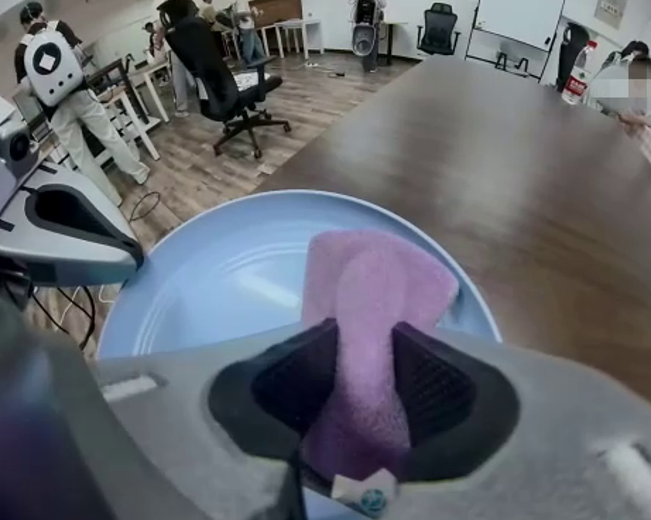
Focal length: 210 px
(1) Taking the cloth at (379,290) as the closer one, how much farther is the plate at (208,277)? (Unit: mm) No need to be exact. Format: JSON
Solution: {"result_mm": 61}
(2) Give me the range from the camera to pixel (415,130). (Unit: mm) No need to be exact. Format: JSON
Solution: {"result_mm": 241}
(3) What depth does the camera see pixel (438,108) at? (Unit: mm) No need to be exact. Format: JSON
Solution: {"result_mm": 273}
